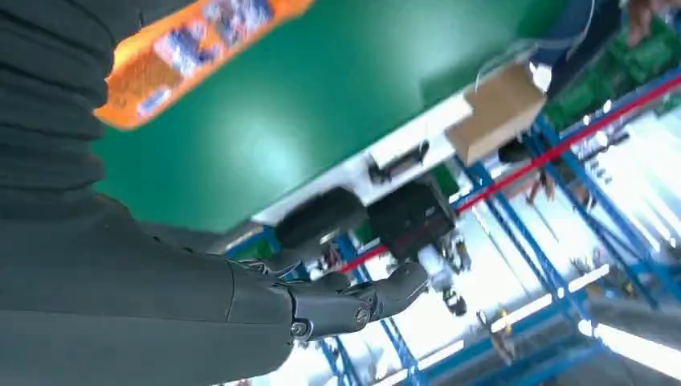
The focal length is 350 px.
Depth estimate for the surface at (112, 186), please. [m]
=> ~0.498 metres.
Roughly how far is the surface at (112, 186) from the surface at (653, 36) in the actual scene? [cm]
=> ~320.0 centimetres.
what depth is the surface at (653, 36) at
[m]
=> ~2.309 metres.
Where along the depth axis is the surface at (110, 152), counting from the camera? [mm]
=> ~433 millimetres.
